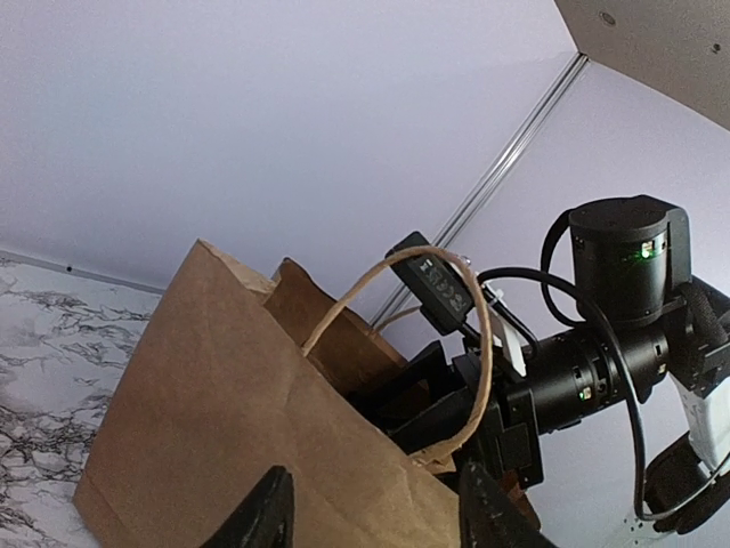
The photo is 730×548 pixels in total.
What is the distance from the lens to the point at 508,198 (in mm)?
882

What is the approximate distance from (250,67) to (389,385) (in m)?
0.503

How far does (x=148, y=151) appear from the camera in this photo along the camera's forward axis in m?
0.498

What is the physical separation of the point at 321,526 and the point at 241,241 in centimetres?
60.5

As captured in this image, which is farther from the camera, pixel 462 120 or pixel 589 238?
pixel 462 120

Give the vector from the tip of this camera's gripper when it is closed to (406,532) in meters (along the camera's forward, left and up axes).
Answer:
(0.059, -0.015, -0.063)

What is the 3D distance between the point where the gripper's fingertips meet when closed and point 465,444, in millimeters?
91

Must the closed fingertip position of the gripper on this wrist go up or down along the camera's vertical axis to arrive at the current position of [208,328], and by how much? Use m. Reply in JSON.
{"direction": "up", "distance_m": 0.028}

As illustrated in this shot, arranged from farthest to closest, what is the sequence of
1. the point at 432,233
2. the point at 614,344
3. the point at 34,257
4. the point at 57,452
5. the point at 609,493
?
the point at 432,233, the point at 609,493, the point at 34,257, the point at 57,452, the point at 614,344

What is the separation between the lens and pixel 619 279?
171 mm

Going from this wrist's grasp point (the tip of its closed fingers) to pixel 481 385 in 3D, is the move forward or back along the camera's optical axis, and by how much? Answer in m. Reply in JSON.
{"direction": "forward", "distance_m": 0.066}

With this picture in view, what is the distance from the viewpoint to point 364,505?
0.511 feet

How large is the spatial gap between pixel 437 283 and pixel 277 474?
13.2cm

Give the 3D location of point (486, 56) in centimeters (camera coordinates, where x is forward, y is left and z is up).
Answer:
(68.2, -23.7, 46.4)

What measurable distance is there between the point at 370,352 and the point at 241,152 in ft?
1.521

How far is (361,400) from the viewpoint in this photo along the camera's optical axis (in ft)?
0.842

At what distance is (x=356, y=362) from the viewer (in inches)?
10.42

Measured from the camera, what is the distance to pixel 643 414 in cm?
57.5

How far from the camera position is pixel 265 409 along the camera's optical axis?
0.177 m

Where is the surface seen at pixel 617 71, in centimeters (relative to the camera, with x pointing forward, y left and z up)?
(71.7, -60.3, 51.5)

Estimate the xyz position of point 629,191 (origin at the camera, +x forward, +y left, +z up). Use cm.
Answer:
(68.0, -54.6, 19.1)

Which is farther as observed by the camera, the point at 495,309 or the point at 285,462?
the point at 495,309

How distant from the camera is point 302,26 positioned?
495 millimetres

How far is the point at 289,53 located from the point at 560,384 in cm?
57.0

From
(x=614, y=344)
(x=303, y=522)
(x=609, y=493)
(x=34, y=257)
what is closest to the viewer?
(x=303, y=522)

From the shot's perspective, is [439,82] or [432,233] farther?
[432,233]

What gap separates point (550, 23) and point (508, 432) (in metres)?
0.915
